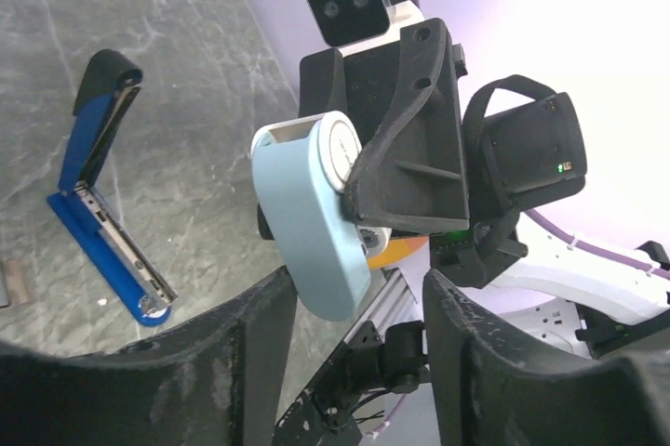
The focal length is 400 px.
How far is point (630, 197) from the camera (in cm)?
66.8
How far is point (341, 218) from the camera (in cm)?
12.4
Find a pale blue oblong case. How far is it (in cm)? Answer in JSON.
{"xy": [312, 223], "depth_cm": 11.8}
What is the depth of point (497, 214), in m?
0.293
